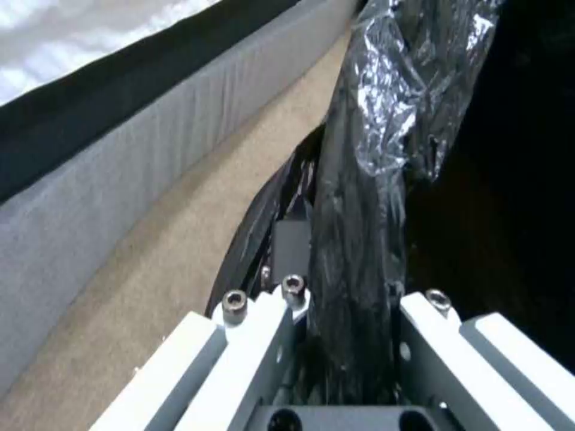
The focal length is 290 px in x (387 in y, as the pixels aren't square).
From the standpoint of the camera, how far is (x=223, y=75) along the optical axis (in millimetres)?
597

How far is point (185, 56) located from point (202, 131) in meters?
0.143

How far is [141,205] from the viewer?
0.518 m

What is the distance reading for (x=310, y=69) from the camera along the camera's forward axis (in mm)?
1047

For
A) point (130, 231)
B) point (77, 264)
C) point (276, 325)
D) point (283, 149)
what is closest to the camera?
point (276, 325)

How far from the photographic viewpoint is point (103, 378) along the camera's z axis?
0.395 m

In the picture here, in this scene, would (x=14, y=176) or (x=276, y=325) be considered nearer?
(x=276, y=325)

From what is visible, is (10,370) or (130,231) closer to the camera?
(10,370)

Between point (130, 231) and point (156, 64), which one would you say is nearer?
point (156, 64)

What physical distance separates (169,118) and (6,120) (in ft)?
0.812

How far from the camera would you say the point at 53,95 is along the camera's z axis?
0.999 ft

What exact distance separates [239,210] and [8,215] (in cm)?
37.6

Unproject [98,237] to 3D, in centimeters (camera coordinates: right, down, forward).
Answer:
(-28.9, 2.7, 43.7)

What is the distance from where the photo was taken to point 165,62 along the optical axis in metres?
0.444

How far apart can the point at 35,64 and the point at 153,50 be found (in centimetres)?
17.9

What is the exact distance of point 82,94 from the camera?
335mm

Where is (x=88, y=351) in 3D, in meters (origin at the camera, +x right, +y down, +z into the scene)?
(-0.284, 0.147, 0.407)

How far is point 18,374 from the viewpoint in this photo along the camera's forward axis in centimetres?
36.3

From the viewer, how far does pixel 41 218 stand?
0.333 m

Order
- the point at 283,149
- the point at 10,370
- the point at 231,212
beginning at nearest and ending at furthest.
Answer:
the point at 10,370 < the point at 231,212 < the point at 283,149

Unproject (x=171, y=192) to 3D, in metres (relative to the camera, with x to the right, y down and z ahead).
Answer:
(-0.241, -0.033, 0.599)

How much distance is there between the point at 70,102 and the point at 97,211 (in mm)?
133

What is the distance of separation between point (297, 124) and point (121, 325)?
0.589 meters
